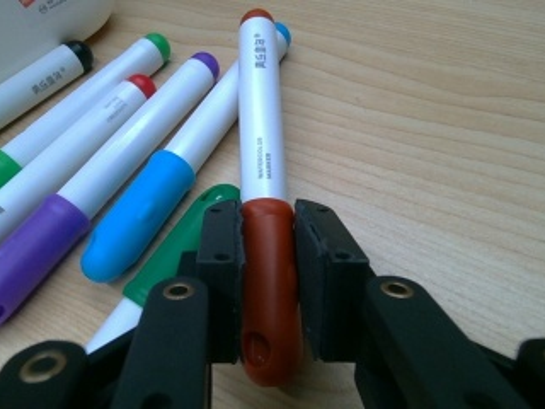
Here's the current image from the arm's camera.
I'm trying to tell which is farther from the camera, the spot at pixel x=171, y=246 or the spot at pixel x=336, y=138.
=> spot at pixel x=336, y=138
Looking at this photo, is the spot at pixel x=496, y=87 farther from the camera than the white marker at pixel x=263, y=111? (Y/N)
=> Y.
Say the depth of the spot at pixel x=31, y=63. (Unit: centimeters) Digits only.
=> 16.0
